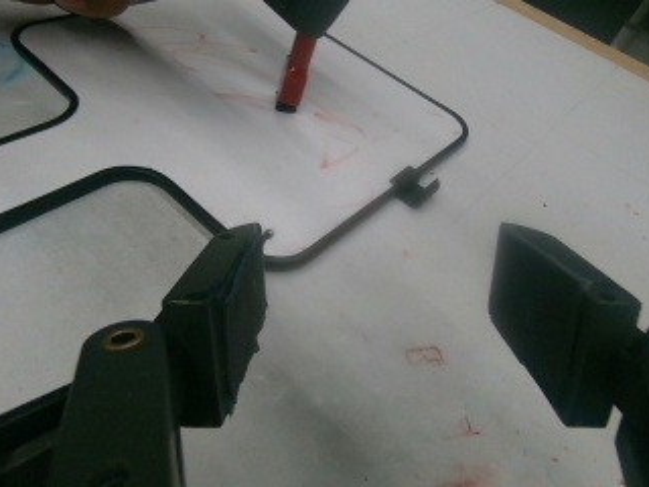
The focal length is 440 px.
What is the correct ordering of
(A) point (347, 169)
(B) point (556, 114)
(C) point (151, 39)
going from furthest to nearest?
(B) point (556, 114), (C) point (151, 39), (A) point (347, 169)

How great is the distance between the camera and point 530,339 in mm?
88

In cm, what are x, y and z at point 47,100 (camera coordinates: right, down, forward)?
(-12.8, -6.6, 20.8)

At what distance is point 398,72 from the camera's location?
28.3 cm

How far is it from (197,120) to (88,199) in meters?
0.06

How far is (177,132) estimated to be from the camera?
0.666ft

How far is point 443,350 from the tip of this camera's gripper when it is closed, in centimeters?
6.3

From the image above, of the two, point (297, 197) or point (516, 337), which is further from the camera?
point (297, 197)

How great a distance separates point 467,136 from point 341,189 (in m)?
0.09

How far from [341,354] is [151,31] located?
216 mm

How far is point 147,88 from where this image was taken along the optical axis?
0.721 feet

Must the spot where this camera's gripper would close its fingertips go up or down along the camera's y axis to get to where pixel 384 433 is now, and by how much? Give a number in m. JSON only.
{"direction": "down", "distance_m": 0.051}

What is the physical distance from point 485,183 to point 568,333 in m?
0.16

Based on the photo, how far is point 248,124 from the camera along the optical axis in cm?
21.5

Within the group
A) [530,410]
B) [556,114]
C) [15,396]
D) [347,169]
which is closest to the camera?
[15,396]

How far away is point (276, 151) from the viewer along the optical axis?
0.21 metres

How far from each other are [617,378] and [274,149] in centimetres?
16.7

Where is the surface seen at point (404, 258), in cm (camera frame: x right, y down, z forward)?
(3.4, 0.6, 18.4)

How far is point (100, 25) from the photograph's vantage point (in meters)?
0.25

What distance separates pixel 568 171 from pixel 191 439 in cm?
23.6

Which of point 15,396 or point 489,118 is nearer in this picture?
point 15,396

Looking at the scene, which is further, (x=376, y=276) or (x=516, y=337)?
(x=376, y=276)

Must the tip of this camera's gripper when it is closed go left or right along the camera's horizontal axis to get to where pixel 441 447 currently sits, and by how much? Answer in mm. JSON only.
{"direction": "right", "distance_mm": 23}

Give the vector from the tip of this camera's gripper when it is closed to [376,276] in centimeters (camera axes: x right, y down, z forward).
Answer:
(0.7, 0.5, 6.4)

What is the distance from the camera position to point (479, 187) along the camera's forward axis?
0.729 feet

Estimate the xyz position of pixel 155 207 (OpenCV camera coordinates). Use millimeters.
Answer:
(-67, -14, 178)

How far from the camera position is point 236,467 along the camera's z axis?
0.12 meters
